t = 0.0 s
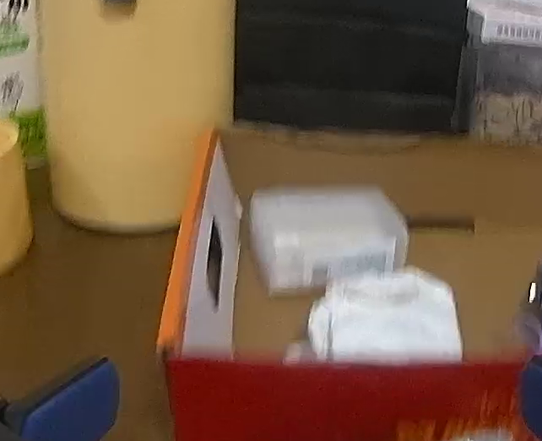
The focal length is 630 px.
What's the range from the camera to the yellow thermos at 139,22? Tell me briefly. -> It's roughly 362 mm from the lens.
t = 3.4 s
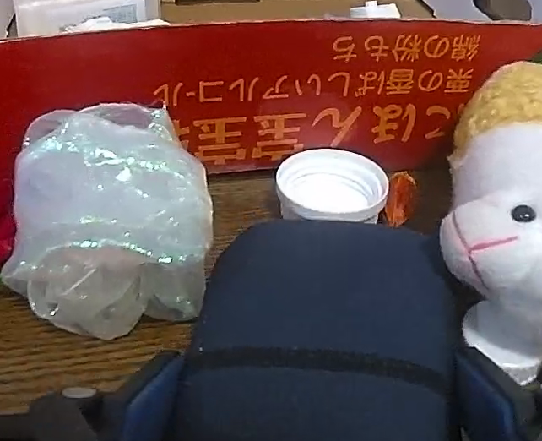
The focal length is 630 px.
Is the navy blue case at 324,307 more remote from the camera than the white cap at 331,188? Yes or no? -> no
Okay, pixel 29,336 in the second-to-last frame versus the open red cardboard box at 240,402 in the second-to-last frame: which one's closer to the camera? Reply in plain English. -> Looks like the open red cardboard box at 240,402 in the second-to-last frame.
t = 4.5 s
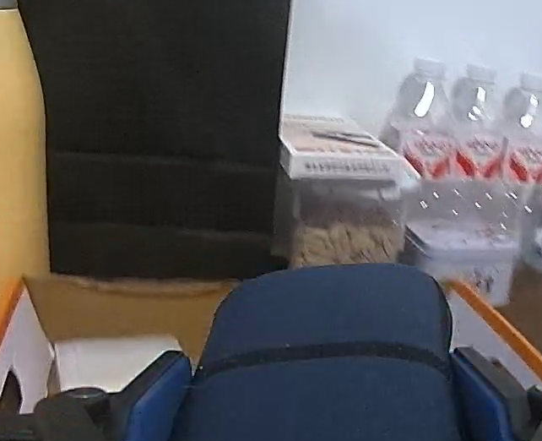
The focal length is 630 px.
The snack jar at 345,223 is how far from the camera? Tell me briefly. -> 555 mm or so.
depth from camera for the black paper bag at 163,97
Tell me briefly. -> 517 mm, roughly.
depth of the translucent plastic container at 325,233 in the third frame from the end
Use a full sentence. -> The translucent plastic container at 325,233 in the third frame from the end sits about 358 mm away.
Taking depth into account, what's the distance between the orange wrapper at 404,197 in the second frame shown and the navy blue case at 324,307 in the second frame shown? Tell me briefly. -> Approximately 96 mm.
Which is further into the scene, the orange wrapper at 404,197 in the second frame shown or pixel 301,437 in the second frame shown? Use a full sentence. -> The orange wrapper at 404,197 in the second frame shown is deeper.
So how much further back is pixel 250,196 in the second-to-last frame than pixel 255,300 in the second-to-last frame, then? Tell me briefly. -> By about 84 mm.
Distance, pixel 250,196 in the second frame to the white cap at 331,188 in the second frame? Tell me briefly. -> It's about 34 mm.
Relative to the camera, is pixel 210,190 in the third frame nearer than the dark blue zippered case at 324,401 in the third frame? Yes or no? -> no
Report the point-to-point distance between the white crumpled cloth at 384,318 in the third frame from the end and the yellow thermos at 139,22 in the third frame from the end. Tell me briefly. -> I'd say 222 mm.
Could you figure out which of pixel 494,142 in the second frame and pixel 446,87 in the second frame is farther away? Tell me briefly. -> Pixel 446,87 in the second frame is the farther one.
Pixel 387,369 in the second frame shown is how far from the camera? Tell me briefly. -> Its depth is about 134 mm.
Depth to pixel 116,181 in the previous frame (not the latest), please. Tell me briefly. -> Close to 162 mm.
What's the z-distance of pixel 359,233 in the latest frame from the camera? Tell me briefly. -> Roughly 558 mm.
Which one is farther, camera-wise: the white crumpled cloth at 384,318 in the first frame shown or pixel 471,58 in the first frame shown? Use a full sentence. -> Pixel 471,58 in the first frame shown is the farther one.
